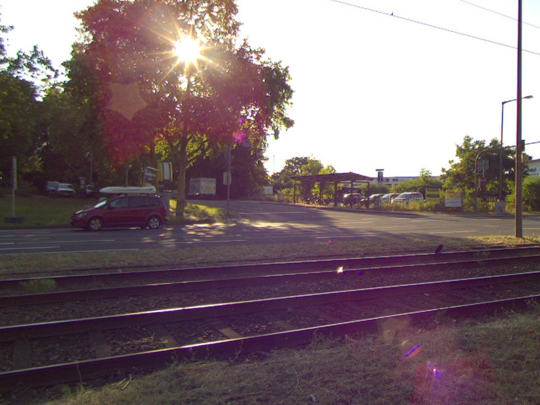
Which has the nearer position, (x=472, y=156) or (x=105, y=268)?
(x=105, y=268)

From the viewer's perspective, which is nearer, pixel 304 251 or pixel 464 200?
pixel 304 251

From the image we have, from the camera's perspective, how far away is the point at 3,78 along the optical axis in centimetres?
2593

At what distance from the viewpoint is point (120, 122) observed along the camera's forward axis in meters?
29.6

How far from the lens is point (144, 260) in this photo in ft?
33.3

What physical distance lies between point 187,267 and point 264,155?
230 feet

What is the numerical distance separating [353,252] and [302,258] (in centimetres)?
203

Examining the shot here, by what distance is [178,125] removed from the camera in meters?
47.5

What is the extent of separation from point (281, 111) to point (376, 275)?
38891 mm

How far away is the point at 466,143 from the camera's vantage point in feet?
155

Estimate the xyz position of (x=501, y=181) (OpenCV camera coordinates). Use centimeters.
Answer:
(2314, -203, 4638)

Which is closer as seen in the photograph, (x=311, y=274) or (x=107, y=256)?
(x=311, y=274)

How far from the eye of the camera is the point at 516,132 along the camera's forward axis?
1694 centimetres

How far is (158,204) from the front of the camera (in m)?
23.7

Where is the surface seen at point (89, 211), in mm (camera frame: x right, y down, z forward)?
(-8094, 372, 21990)

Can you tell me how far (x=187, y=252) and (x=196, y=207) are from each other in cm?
2544

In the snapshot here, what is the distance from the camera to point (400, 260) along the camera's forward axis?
11776 millimetres

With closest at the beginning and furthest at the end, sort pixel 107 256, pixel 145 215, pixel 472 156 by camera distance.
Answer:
pixel 107 256, pixel 145 215, pixel 472 156

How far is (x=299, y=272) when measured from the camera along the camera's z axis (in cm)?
902

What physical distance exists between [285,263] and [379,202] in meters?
36.6

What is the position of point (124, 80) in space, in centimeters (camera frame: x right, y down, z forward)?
(-899, -728, 3008)

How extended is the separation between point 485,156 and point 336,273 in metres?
40.0

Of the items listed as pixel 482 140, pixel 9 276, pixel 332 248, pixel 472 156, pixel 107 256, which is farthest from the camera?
pixel 482 140
